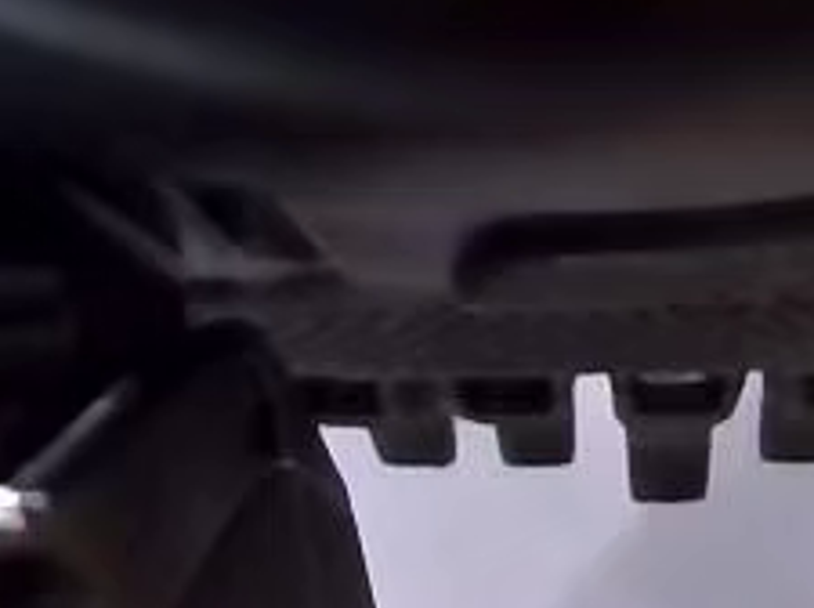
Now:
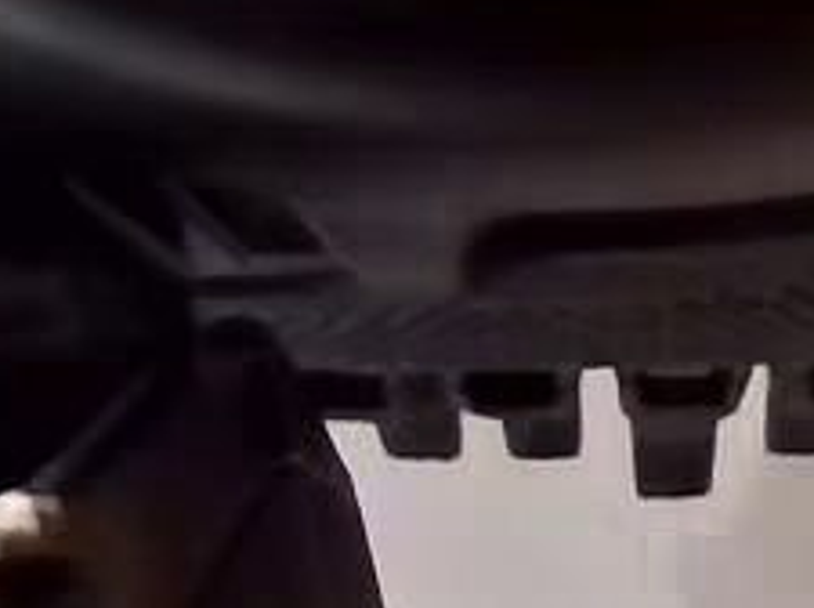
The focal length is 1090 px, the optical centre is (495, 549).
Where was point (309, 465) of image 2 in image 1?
on the gripper
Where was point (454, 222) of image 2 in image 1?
on the gripper
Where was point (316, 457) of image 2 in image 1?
on the gripper
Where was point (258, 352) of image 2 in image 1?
on the gripper
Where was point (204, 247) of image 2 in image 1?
on the gripper
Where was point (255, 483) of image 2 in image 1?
on the gripper
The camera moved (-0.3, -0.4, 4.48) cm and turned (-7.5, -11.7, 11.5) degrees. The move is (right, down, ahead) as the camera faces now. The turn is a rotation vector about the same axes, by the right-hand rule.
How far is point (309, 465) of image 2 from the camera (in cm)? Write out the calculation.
Match in image 1: it moves with the camera, so can't triangulate
Depth ≈ 6.6 cm
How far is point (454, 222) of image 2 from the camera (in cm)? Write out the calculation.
Match in image 1: it moves with the camera, so can't triangulate
Depth ≈ 6.1 cm
